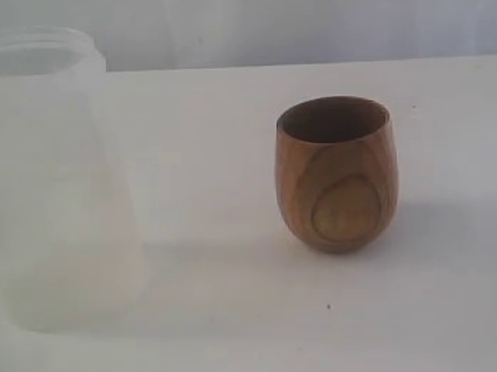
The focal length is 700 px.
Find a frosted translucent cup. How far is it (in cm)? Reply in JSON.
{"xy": [25, 182], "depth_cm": 35.7}
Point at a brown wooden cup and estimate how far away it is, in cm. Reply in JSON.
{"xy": [335, 172], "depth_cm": 41.9}
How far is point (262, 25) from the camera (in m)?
0.772
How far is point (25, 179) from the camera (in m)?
0.356
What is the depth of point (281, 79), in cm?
76.1
